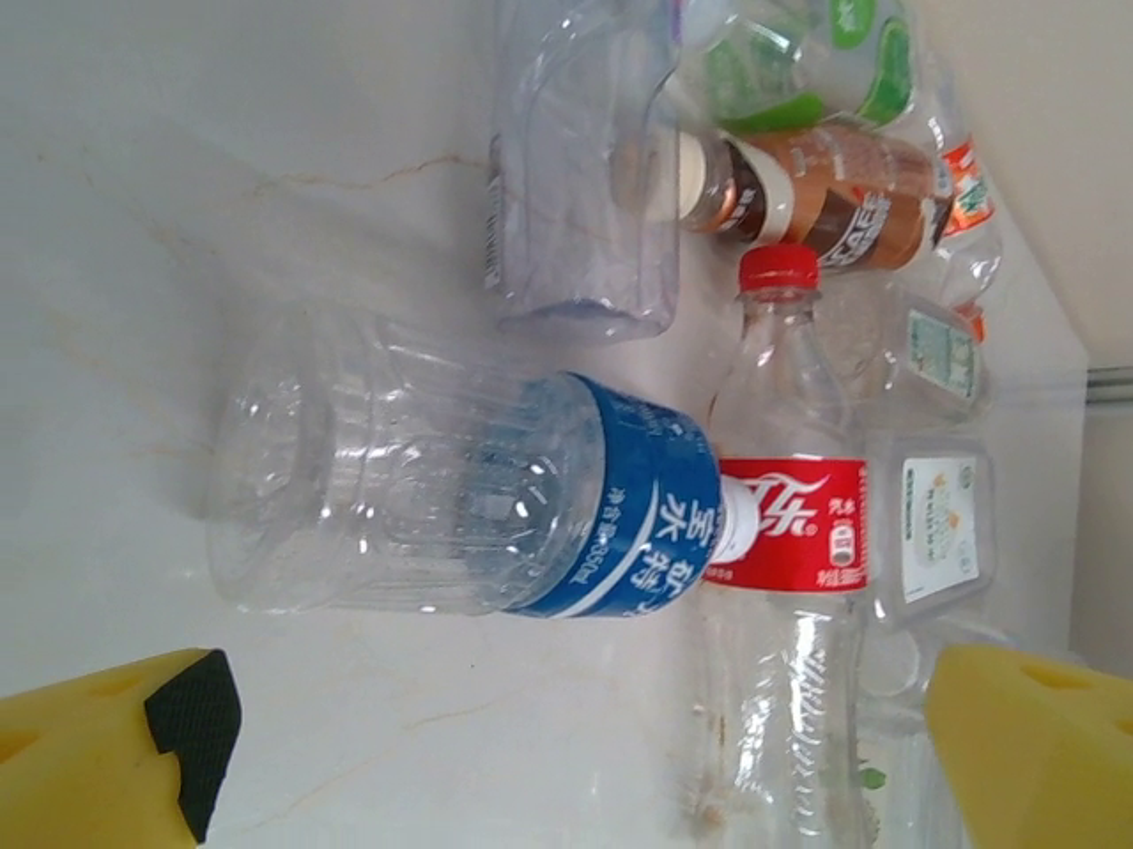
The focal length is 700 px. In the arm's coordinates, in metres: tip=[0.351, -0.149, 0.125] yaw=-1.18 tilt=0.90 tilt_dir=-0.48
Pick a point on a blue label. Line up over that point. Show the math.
Blue label: at (659, 520)
Spot straight below the gripper: (282, 596)
Error right in the picture ≈ 0.070 m
Error up in the picture ≈ 0.017 m
Picture right, in the arm's axes = (cos(yaw), sin(yaw)) = (cos(-1.18), sin(-1.18)) = (0.381, -0.925)
Picture up, in the arm's axes = (-sin(yaw), cos(yaw)) = (0.925, 0.381)
Move = error right × picture right + error up × picture up = 0.070 × (0.381, -0.925) + 0.017 × (0.925, 0.381) = (0.042, -0.058) m
Goal = tip + move = (0.351, -0.149) + (0.042, -0.058) = (0.393, -0.207) m
Distance to move = √(0.042² + (-0.058)²) = 0.072 m
Lined up already (within 0.02 m)? 0.072 ≥ 0.02, so no
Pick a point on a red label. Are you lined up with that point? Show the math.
Red label: at (808, 549)
Spot straight below the gripper: (282, 596)
Error right in the picture ≈ 0.154 m
Error up in the picture ≈ 0.003 m
Picture right, in the arm's axes = (cos(yaw), sin(yaw)) = (cos(-1.18), sin(-1.18)) = (0.381, -0.925)
Picture up, in the arm's axes = (-sin(yaw), cos(yaw)) = (0.925, 0.381)
Move = error right × picture right + error up × picture up = 0.154 × (0.381, -0.925) + 0.003 × (0.925, 0.381) = (0.061, -0.141) m
Goal = tip + move = (0.351, -0.149) + (0.061, -0.141) = (0.412, -0.290) m
Distance to move = √(0.061² + (-0.141)²) = 0.154 m
Lined up (within 0.02 m)? 0.154 ≥ 0.02, so no
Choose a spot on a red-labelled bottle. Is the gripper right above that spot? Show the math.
Red-labelled bottle: at (781, 609)
Spot straight below the gripper: (282, 596)
Error right in the picture ≈ 0.152 m
Error up in the picture ≈ -0.018 m
Picture right, in the arm's axes = (cos(yaw), sin(yaw)) = (cos(-1.18), sin(-1.18)) = (0.381, -0.925)
Picture up, in the arm's axes = (-sin(yaw), cos(yaw)) = (0.925, 0.381)
Move = error right × picture right + error up × picture up = 0.152 × (0.381, -0.925) + (-0.018) × (0.925, 0.381) = (0.041, -0.147) m
Goal = tip + move = (0.351, -0.149) + (0.041, -0.147) = (0.392, -0.296) m
Distance to move = √(0.041² + (-0.147)²) = 0.153 m
Lined up (within 0.02 m)? 0.153 ≥ 0.02, so no
